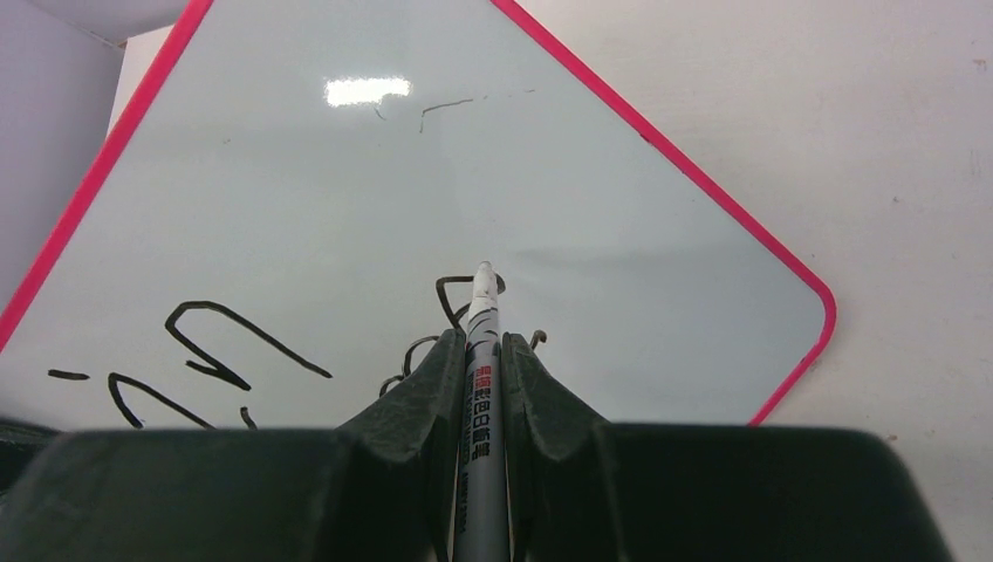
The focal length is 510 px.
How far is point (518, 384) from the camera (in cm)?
9.9
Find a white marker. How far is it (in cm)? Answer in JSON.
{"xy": [480, 498], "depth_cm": 8.5}
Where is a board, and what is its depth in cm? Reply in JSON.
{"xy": [346, 155], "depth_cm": 18.8}
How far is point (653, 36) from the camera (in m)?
0.34
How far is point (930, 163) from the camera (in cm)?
26.3
